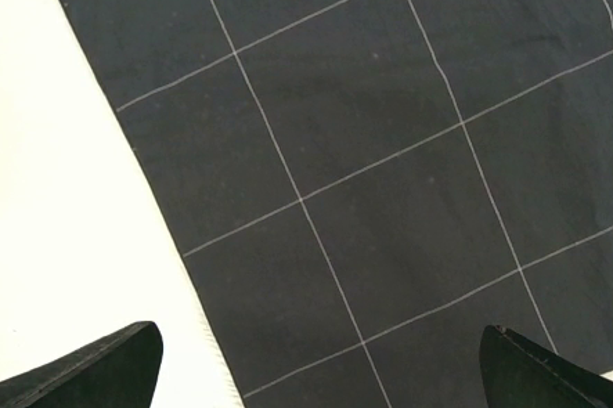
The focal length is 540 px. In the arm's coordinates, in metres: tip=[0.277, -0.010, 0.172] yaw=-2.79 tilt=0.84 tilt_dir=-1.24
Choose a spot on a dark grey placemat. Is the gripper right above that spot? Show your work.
Dark grey placemat: at (408, 140)
Going straight down, the gripper lands at: (323, 291)
Error right in the picture ≈ 0.047 m
Error up in the picture ≈ 0.084 m
Picture right, in the arm's axes = (cos(yaw), sin(yaw)) = (cos(-2.79), sin(-2.79)) = (-0.939, -0.344)
Picture up, in the arm's axes = (-sin(yaw), cos(yaw)) = (0.344, -0.939)
Move = error right · picture right + error up · picture up = 0.047 · (-0.939, -0.344) + 0.084 · (0.344, -0.939) = (-0.015, -0.095) m
New position = tip + move = (0.277, -0.010) + (-0.015, -0.095) = (0.262, -0.105) m
Distance to move = √((-0.015)² + (-0.095)²) = 0.096 m
Lined up (within 0.02 m)? 0.096 ≥ 0.02, so no
